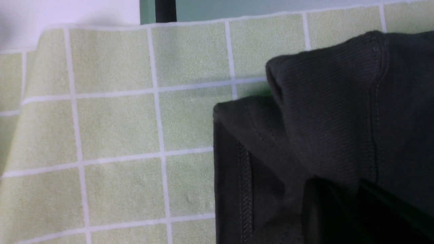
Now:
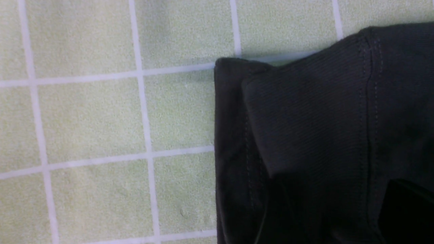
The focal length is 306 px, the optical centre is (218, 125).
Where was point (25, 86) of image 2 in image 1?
[68, 99]
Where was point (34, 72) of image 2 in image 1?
[74, 89]
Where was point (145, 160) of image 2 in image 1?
[159, 158]
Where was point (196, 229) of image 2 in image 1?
[198, 213]
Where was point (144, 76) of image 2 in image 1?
[159, 92]
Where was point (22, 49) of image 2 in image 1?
[66, 71]
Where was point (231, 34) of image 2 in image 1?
[227, 60]
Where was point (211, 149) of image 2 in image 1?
[211, 150]
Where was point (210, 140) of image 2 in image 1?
[210, 142]
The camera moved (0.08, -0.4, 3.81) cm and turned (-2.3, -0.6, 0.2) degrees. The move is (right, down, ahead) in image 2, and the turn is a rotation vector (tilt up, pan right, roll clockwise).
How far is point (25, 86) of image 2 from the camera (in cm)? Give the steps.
In image 1: (68, 99)
Lens distortion: small
Corrected for the turn = (68, 99) rotated by (2.3, 0.6, -0.2) degrees = (71, 87)
Parallax in x = 71 - 25 = 46 px
Pixels from centre = 71 - 218 = -147 px
Depth = (focal length * move right - pixels from centre * move ahead) / parallax = (306 * 0.08 - (-147) * 3.81) / 46 = (24.48 - (-560.07)) / 46 = 584.55 / 46 = 12.7 cm
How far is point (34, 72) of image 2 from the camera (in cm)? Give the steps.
In image 1: (74, 89)
Lens distortion: small
Corrected for the turn = (74, 89) rotated by (2.3, 0.6, -0.2) degrees = (77, 77)
Parallax in x = 77 - 34 = 43 px
Pixels from centre = 77 - 218 = -141 px
Depth = (focal length * move right - pixels from centre * move ahead) / parallax = (306 * 0.08 - (-141) * 3.81) / 43 = (24.48 - (-537.21)) / 43 = 561.69 / 43 = 13.1 cm
